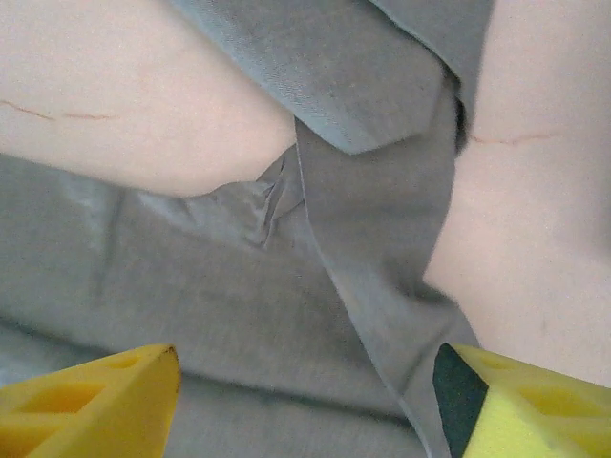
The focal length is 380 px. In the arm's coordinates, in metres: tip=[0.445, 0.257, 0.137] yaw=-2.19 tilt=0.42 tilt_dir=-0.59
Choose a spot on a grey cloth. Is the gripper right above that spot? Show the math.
Grey cloth: at (281, 279)
Going straight down, the gripper lands at: (310, 283)
Gap right in the image ≈ -0.016 m
Gap up in the image ≈ 0.002 m
Image right, in the arm's axes = (cos(yaw), sin(yaw)) = (cos(-2.19), sin(-2.19)) = (-0.580, -0.814)
Image up, in the arm's axes = (-sin(yaw), cos(yaw)) = (0.814, -0.580)
Move = gap right × image right + gap up × image up = -0.016 × (-0.580, -0.814) + 0.002 × (0.814, -0.580) = (0.011, 0.012) m
Target = tip + move = (0.445, 0.257) + (0.011, 0.012) = (0.456, 0.269) m
Distance to move = √(0.011² + 0.012²) = 0.016 m
Lined up (within 0.02 m)? 0.016 < 0.02, so yes
